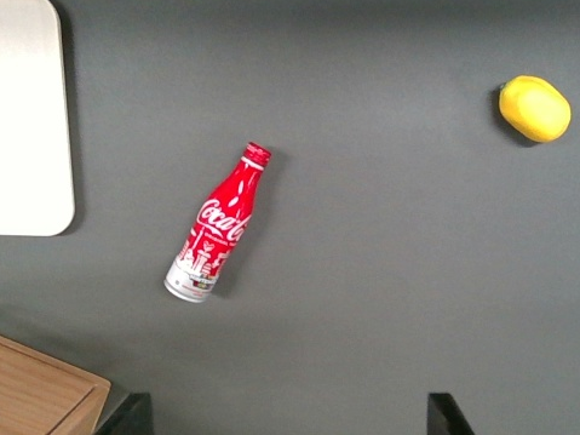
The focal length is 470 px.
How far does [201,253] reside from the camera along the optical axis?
0.507 metres

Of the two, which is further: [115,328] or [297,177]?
[115,328]

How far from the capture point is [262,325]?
56.5cm

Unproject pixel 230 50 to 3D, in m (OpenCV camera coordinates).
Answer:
(-0.065, -0.183, 0.525)

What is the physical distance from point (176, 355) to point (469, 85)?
18.48 inches

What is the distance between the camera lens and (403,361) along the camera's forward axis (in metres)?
0.562

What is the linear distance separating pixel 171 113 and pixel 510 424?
56.4cm

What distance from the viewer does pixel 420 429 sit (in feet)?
1.880

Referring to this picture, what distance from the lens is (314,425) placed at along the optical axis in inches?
22.81

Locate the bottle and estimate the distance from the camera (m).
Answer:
[216,225], 0.499 m

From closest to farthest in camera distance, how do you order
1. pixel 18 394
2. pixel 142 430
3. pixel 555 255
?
pixel 142 430 → pixel 18 394 → pixel 555 255

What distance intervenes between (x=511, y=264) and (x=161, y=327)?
1.407 ft

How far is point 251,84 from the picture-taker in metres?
0.529

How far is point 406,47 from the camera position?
514mm

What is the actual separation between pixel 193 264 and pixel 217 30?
25.7 cm

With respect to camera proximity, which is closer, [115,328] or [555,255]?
[555,255]

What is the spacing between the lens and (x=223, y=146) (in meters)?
0.540

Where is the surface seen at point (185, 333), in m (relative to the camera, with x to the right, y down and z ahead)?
(-0.127, 0.143, 0.572)
